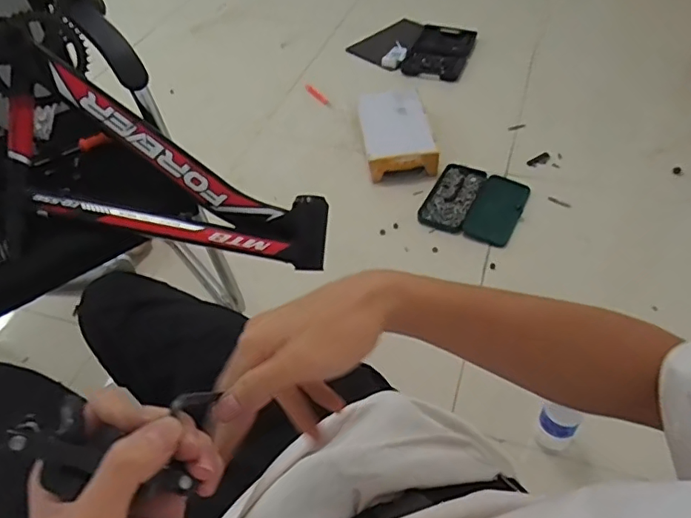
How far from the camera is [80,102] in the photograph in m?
0.811

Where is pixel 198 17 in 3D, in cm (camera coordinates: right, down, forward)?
(-60.2, -99.3, 225.1)

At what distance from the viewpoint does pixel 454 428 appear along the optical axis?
45.6 cm

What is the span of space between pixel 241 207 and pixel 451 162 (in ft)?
2.893

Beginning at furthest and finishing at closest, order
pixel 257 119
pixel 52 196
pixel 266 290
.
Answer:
1. pixel 257 119
2. pixel 266 290
3. pixel 52 196

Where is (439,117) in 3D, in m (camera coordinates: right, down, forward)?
(0.270, -0.407, 1.571)

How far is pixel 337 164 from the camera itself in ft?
4.934

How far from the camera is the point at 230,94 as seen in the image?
1.889 m

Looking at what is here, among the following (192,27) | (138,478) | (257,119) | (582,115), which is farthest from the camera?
(192,27)

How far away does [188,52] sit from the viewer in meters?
2.099

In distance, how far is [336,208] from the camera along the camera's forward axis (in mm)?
1455

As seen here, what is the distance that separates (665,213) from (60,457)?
155.4cm

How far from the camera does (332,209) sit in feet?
4.814

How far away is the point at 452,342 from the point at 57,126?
916 millimetres

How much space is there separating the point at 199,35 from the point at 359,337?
7.070 ft

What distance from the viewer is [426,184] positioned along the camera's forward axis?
1.502 meters

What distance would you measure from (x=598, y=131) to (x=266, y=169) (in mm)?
953

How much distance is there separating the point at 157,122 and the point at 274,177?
0.687m

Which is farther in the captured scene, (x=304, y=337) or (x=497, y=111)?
(x=497, y=111)

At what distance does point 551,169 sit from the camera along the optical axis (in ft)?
4.977

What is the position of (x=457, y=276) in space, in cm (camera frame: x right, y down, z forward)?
(28.2, 4.4, 137.8)

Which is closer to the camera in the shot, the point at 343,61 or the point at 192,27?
the point at 343,61

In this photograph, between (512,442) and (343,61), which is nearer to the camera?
(512,442)
